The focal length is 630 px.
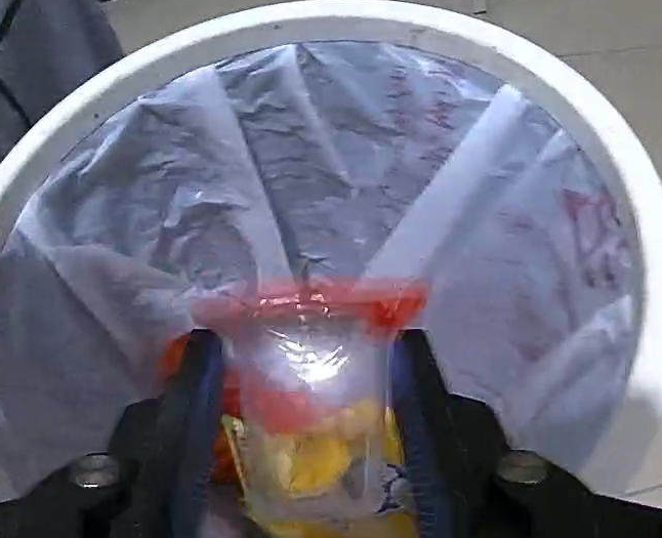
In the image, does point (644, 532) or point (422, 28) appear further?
point (422, 28)

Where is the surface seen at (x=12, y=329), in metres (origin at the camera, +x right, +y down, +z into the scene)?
(-0.115, 0.025, 0.210)

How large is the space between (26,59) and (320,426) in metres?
0.303

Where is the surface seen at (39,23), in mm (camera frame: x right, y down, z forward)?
(-180, -149, 339)

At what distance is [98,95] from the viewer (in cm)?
24.1

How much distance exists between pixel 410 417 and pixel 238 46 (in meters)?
0.202

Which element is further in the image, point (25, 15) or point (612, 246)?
point (25, 15)

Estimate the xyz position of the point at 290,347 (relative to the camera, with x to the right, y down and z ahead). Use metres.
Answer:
(-0.008, 0.015, 0.121)

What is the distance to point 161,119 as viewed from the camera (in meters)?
0.260

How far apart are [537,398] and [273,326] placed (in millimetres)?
147

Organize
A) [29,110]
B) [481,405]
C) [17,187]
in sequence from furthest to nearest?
[29,110] > [17,187] > [481,405]

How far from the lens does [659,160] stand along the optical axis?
2.228 feet

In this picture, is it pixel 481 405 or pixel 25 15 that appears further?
pixel 25 15

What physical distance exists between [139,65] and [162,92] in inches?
0.62

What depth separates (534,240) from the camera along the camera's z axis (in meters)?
0.234

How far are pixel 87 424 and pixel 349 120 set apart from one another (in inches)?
6.72

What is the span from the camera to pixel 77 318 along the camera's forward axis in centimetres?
24.6

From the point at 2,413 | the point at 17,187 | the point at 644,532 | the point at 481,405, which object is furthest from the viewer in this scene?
the point at 17,187

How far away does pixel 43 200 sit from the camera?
0.758 ft

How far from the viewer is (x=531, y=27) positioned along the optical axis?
2.816 ft

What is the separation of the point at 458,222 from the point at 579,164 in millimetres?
66

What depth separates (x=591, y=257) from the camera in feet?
0.658

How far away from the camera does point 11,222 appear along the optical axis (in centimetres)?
21.7
